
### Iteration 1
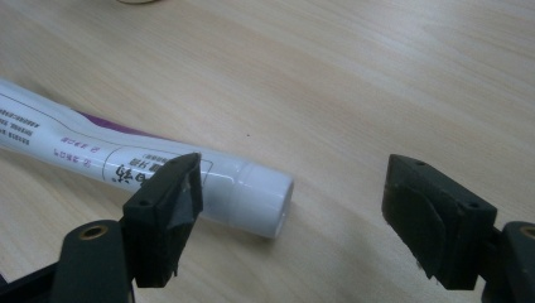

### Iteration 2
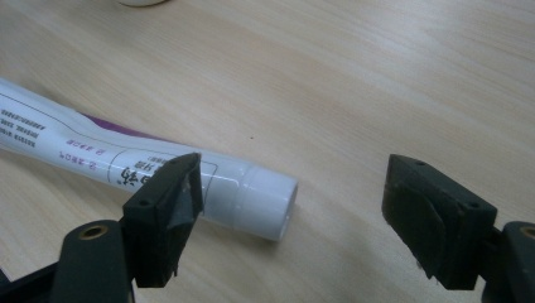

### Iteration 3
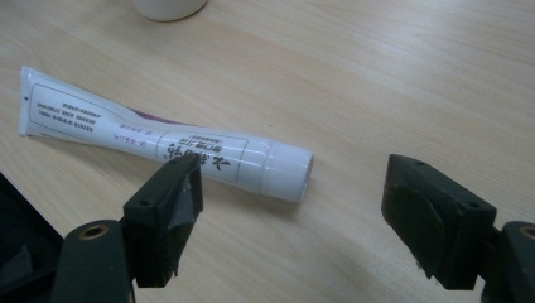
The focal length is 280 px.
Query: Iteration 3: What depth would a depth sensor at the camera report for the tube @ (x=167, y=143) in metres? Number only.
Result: 0.138
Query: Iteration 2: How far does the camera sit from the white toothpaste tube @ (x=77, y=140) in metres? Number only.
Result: 0.124
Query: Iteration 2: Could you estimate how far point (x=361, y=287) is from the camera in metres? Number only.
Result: 0.115
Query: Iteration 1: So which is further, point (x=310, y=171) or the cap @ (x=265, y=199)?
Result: point (x=310, y=171)
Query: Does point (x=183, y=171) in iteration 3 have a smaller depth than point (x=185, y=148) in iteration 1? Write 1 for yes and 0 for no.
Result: 1
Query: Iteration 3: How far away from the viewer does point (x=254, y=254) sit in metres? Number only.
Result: 0.136
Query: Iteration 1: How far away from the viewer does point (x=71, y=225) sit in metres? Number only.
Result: 0.134
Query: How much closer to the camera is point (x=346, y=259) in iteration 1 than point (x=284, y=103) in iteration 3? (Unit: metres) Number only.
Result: 0.066
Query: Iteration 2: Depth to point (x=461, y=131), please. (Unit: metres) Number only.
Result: 0.146
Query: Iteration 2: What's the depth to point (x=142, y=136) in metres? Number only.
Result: 0.144
